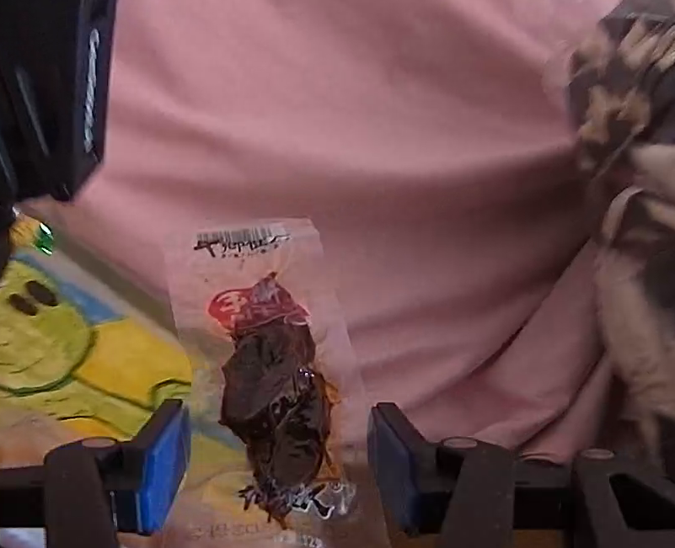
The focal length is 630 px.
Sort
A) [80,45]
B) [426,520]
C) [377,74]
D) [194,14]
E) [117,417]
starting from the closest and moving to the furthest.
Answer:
[426,520] < [80,45] < [117,417] < [194,14] < [377,74]

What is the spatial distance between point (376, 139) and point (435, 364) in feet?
0.55

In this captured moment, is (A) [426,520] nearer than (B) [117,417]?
Yes

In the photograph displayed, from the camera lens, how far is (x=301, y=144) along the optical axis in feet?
1.39

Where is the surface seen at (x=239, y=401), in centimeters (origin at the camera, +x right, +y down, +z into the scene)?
(-2.2, 2.8, 13.6)

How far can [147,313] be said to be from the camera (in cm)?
37.8

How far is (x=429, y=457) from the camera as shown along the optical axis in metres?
0.10

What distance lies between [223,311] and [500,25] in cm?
41.7

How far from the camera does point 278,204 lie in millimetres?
420

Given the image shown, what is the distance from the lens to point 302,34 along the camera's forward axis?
45.2cm

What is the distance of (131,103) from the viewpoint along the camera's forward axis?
399 mm

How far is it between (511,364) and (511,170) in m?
0.15

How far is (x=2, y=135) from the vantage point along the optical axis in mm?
142

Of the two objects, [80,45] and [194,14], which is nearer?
[80,45]

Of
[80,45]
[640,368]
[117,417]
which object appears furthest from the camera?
[640,368]

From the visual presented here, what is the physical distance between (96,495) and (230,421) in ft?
0.19

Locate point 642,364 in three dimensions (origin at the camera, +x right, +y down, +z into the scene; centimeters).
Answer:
(19.4, 5.7, 36.0)

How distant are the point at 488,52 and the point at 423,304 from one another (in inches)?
8.33

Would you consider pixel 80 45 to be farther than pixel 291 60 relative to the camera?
No

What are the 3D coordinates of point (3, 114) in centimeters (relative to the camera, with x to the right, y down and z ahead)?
(-8.3, -4.0, 13.8)

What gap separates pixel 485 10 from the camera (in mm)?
473

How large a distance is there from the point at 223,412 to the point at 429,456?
52mm

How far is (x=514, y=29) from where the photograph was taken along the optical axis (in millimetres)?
478
